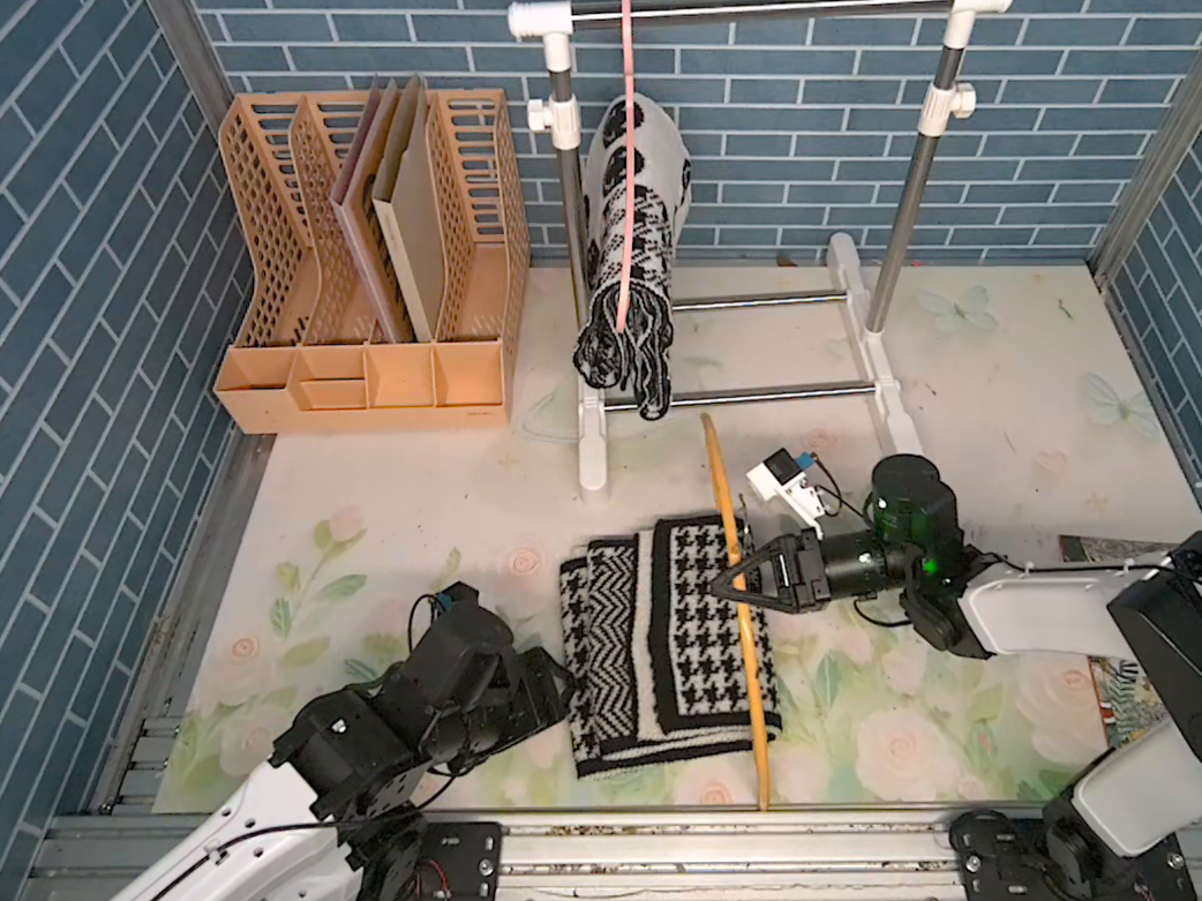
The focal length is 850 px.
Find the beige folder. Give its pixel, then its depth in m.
(410, 217), 0.896 m
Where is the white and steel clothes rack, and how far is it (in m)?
(886, 387), 1.052 m
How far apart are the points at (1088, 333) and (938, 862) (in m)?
0.702
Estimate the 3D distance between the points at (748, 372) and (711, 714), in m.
0.450
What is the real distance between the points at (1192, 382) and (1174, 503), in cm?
17.2
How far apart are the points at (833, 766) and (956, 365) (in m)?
0.546
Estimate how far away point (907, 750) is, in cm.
82.0
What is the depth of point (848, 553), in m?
0.753
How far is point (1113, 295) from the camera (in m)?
1.267
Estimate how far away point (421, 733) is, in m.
0.609
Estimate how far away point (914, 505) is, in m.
0.696
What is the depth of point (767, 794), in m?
0.775
